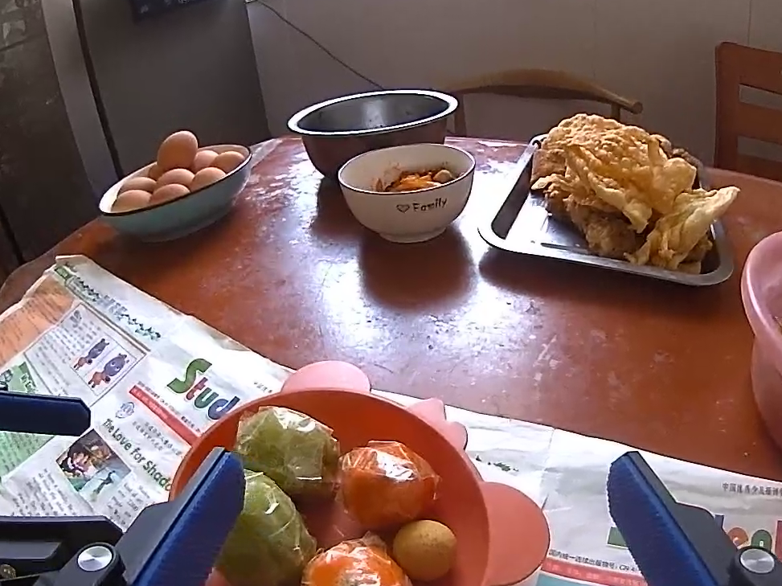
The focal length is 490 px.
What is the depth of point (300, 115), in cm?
53.4
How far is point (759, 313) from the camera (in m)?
0.200
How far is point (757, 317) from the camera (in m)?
0.201
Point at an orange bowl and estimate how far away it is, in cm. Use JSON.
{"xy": [500, 526], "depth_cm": 18.4}
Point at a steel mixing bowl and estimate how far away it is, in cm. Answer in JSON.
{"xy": [334, 137], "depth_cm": 45.1}
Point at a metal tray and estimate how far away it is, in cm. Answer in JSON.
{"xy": [522, 228], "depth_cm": 41.8}
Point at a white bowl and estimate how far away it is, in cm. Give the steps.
Location: (397, 214)
Edges: (347, 204), (472, 183)
Size in pixels = √((472 − 347)² + (204 − 183)²) = 127 px
Actual size ≈ 10.1 cm
Distance = focal length × actual size ÷ size in pixels = 490 × 10.1 ÷ 127 = 39.0 cm
